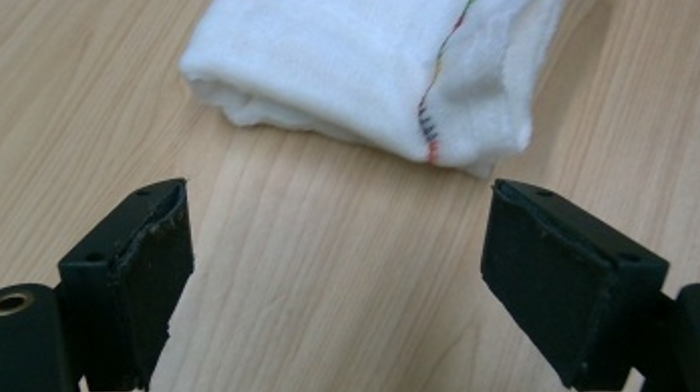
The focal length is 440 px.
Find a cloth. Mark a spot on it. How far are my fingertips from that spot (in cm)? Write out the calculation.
Where the fingertips would meet: at (346, 227), depth ≈ 11.2 cm
Cloth: at (387, 63), depth ≈ 15.5 cm
Forward = object depth − fingertip depth = 15.5 − 11.2 = 4.3 cm
Right of the fingertips ≈ 1.8 cm
Down from the fingertips ≈ -5.7 cm
Distance = √(forward² + right² + down²) = √(4.3² + 1.8² + (-5.7)²) = 7.4 cm
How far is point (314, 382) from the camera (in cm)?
14.3
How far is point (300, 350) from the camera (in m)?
0.147
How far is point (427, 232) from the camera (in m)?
0.154
